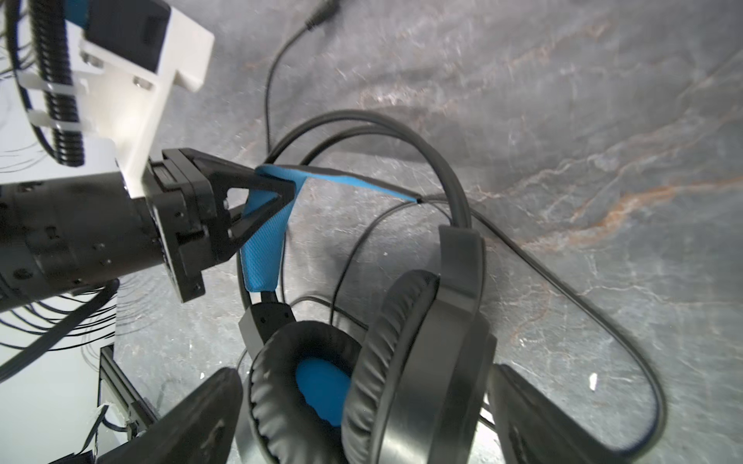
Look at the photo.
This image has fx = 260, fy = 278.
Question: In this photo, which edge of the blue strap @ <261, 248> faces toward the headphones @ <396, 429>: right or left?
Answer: Right.

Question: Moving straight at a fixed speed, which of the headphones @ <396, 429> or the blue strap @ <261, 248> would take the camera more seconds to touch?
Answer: The blue strap.

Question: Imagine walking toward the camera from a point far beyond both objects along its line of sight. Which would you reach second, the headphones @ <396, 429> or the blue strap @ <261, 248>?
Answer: The headphones.

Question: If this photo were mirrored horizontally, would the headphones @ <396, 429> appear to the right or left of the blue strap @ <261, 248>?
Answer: Left.

